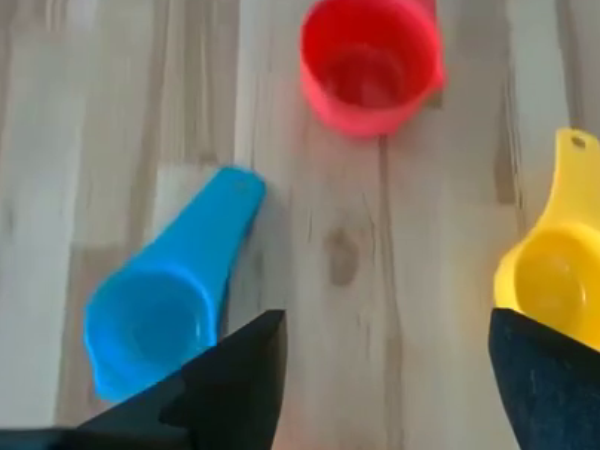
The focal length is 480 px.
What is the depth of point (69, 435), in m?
0.036
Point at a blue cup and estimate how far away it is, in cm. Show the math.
Position in the image: (150, 324)
Edges: (93, 376), (248, 226)
Size in the image = sqrt((248 - 93)**2 + (376 - 226)**2) = 216 px
True size ~ 10.5 cm
Distance = focal length * true size / size in the image = 480 * 10.5 / 216 = 23.3 cm
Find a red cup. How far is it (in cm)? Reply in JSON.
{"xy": [372, 54], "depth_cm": 30.8}
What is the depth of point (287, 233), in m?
0.285
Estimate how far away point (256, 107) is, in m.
0.299
